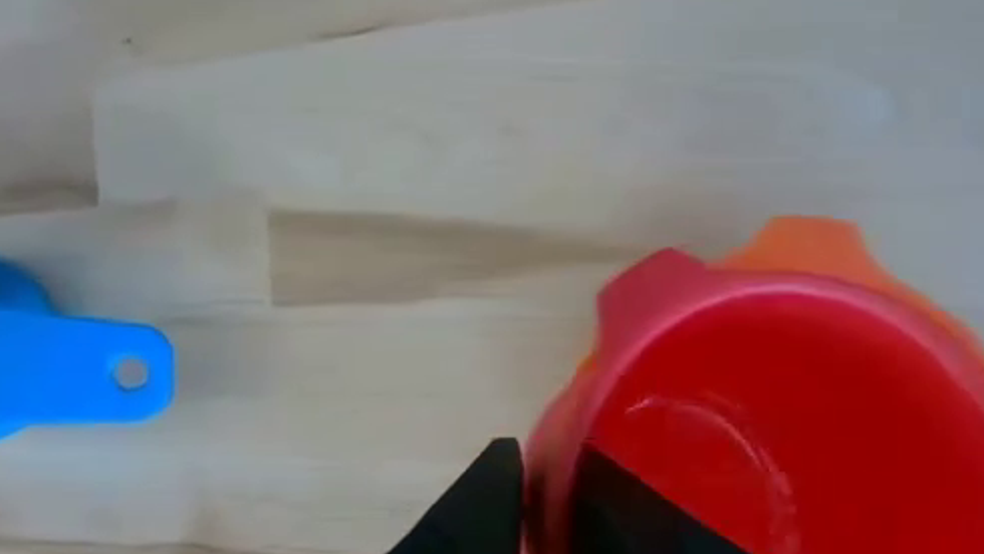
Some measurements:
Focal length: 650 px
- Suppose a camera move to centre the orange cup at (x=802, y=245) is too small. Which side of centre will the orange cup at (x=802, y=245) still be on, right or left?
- Right.
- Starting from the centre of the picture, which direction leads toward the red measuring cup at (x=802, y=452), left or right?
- Right.
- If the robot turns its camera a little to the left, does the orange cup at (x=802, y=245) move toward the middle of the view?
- No.
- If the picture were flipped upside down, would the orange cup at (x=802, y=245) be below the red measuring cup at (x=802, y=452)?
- Yes.
